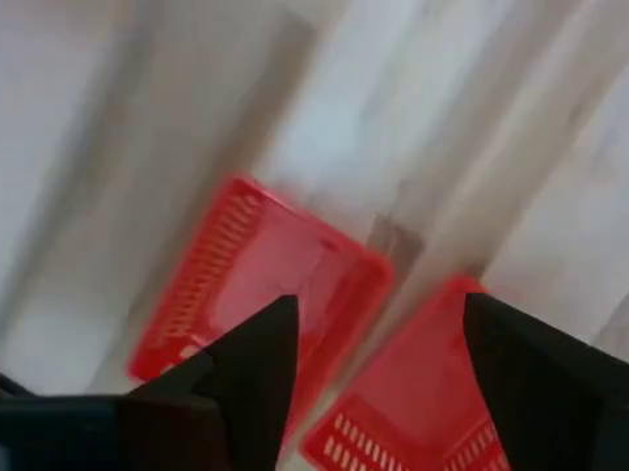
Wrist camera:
Depth-wise, along the approach, the orange basket at (266, 253) lies in front of the fingers by 0.188 m.
To grasp the orange basket at (266, 253), the jaws have to slide left.
